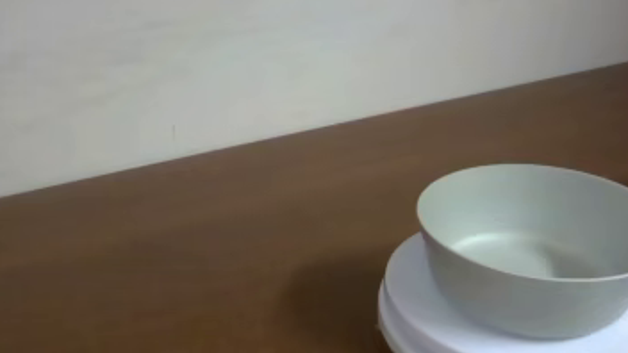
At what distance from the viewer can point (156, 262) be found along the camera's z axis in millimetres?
442

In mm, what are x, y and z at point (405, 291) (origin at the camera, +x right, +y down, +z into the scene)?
(52, 67, 346)

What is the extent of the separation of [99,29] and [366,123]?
318 mm

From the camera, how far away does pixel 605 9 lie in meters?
0.819

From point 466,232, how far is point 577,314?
101mm

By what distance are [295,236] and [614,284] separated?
246 mm

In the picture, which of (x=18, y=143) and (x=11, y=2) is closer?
(x=11, y=2)

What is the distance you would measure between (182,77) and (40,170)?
0.584 ft

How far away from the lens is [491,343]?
0.301 m

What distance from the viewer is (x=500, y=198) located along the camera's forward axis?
1.248 feet

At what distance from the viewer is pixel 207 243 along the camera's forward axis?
1.538ft

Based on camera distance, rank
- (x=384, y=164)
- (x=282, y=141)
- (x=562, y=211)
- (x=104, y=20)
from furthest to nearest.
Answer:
(x=282, y=141) > (x=384, y=164) > (x=104, y=20) > (x=562, y=211)

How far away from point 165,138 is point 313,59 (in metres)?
0.186

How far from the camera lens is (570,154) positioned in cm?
60.4

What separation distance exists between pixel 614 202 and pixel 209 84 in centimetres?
40.4

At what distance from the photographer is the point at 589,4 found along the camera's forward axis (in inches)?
31.66

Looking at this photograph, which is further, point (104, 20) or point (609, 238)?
point (104, 20)

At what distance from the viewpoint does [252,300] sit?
1.306 feet

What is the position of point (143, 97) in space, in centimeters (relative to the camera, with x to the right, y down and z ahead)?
(-17.8, -8.3, 59.1)

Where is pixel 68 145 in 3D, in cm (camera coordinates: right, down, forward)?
(-25.4, -3.3, 57.3)

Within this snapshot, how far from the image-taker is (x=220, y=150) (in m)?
0.644

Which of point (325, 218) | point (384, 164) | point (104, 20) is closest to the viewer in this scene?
point (325, 218)

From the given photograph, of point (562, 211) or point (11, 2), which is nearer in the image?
point (562, 211)
